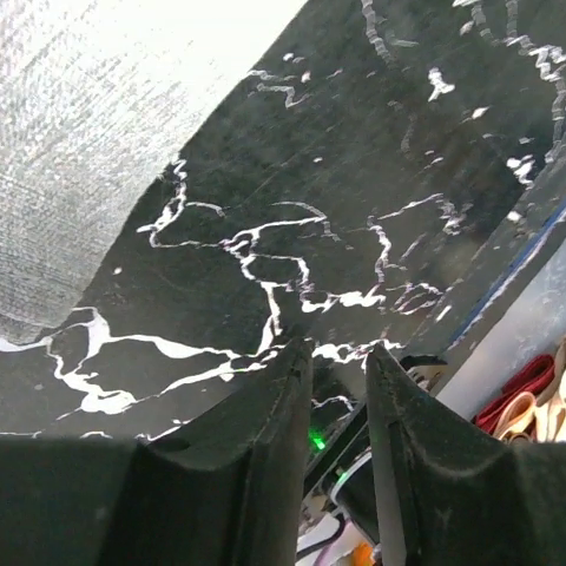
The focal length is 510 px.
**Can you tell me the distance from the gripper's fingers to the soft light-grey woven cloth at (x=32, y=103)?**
95 millimetres.

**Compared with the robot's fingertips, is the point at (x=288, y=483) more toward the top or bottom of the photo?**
Bottom.

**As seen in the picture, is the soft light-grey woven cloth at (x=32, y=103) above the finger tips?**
Yes.

